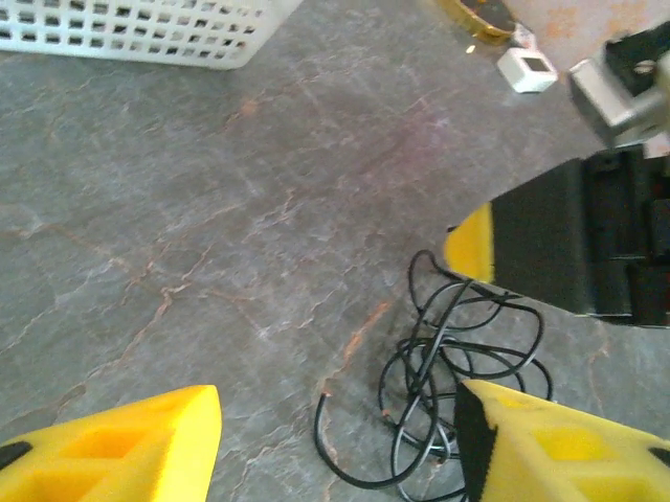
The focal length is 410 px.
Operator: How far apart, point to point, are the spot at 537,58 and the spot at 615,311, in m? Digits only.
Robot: 0.536
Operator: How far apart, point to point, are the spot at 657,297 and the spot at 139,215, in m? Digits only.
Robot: 0.233
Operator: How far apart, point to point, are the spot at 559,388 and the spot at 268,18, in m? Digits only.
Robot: 0.328
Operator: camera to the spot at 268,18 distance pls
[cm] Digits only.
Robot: 24.9
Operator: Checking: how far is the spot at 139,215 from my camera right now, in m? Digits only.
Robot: 0.218
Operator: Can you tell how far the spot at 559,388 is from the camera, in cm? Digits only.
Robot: 30.7
